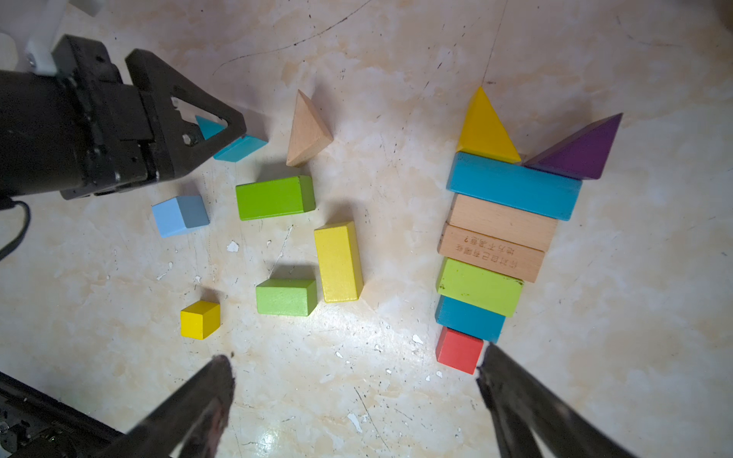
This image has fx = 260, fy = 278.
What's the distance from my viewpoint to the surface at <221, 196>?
256 mm.
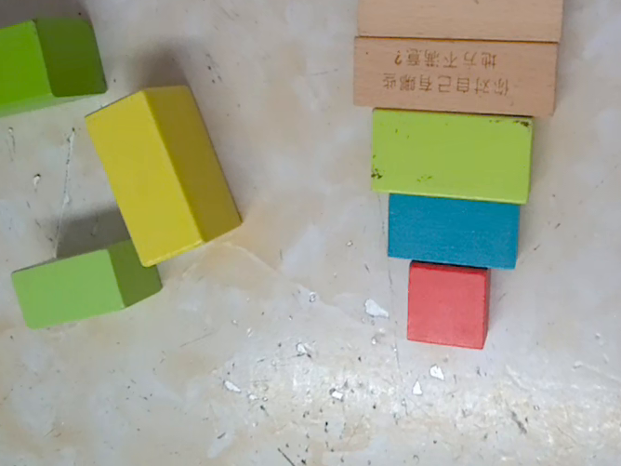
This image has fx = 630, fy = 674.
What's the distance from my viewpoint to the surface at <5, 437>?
363 mm.
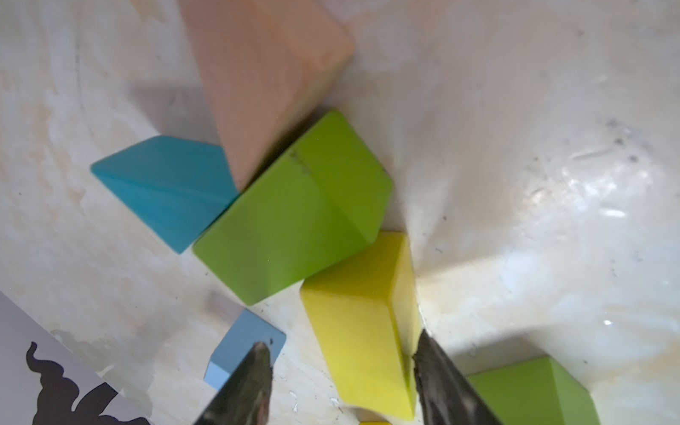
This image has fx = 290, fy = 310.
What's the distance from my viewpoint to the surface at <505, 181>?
80 mm.
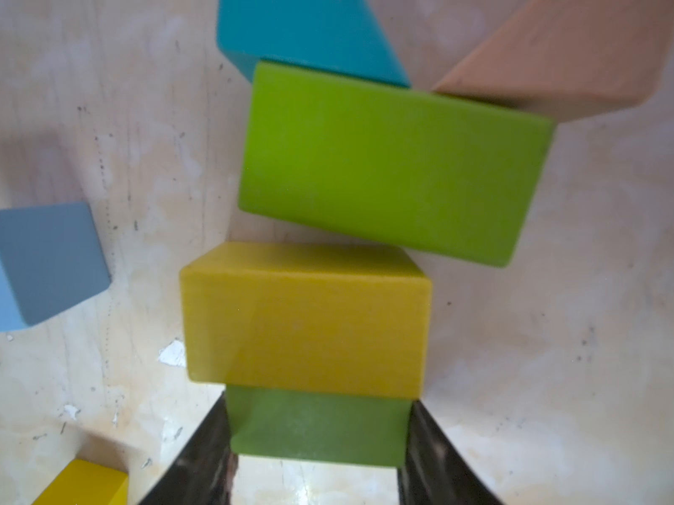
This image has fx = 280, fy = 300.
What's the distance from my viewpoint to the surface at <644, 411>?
107 mm.
